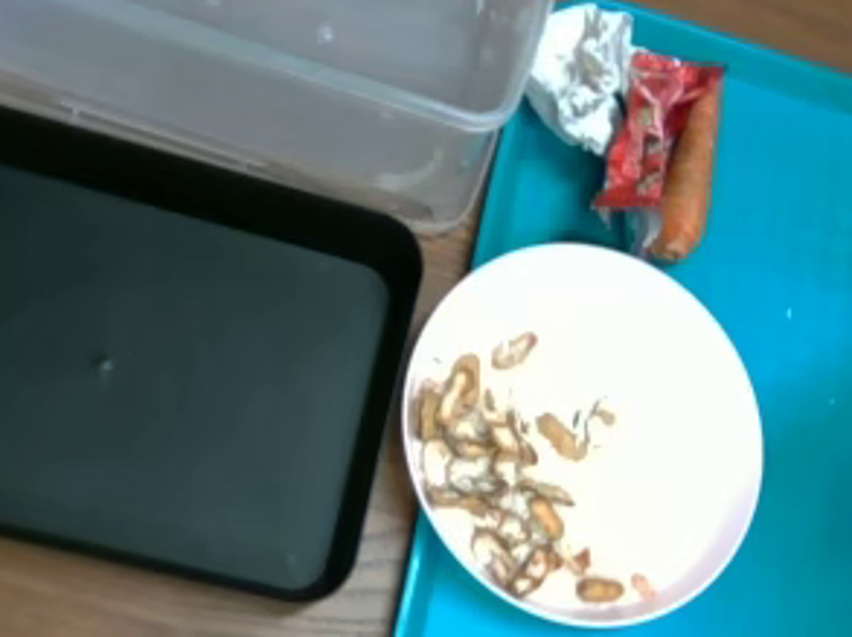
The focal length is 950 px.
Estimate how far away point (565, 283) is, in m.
0.47
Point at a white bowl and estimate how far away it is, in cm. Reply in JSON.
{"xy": [638, 350], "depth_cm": 47.7}
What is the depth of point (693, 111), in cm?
51.0
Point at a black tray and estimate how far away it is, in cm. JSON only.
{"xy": [68, 338], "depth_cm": 44.1}
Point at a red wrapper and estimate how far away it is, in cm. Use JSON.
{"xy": [670, 82], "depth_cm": 50.2}
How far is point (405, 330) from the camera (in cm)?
46.5
